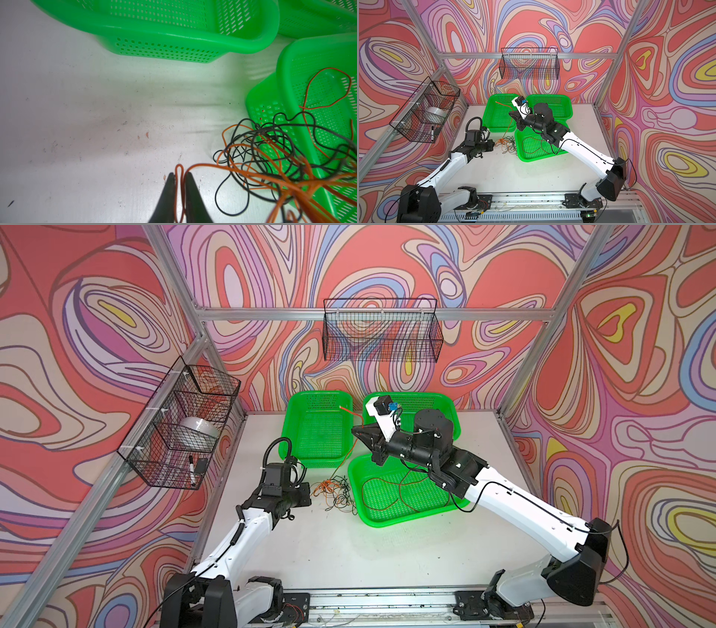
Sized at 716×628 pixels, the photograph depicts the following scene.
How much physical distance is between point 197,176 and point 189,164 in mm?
21

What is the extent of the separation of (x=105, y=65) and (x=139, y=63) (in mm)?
47

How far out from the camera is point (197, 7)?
24.3 cm

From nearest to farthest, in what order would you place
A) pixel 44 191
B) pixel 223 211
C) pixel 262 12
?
pixel 44 191 → pixel 262 12 → pixel 223 211

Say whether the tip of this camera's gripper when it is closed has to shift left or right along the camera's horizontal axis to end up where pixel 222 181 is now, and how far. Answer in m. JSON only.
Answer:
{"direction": "right", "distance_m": 0.072}

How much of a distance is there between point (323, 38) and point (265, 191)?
24.2 centimetres

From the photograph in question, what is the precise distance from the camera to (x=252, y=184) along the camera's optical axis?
0.709 ft

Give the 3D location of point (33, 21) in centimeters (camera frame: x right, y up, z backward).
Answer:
(-19.5, 11.0, -16.6)

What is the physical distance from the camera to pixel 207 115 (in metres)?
0.21

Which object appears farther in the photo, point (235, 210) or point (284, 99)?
point (235, 210)

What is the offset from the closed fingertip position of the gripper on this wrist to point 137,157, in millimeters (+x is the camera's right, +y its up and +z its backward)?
(-58, -13, -80)

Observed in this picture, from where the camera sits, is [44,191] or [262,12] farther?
[262,12]

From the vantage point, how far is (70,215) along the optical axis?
0.14 m

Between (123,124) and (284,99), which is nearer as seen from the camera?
(284,99)

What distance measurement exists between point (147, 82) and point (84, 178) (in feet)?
0.47

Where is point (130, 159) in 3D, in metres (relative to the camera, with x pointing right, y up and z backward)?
(-0.067, -0.064, -0.171)

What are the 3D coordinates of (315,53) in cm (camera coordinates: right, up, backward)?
(21.1, 8.1, -19.3)

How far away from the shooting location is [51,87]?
16.0 cm

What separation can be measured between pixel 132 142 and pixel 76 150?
0.07m

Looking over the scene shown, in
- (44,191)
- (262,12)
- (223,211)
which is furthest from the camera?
(223,211)

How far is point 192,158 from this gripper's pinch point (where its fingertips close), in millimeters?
106

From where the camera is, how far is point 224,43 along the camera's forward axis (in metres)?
0.13

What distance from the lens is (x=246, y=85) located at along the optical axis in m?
0.25

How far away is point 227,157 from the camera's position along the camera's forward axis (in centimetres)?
20.7

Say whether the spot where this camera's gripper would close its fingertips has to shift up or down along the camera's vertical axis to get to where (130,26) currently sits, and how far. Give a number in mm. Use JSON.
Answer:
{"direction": "up", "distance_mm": 114}

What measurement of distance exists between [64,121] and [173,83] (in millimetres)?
154

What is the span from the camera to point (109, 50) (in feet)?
0.58
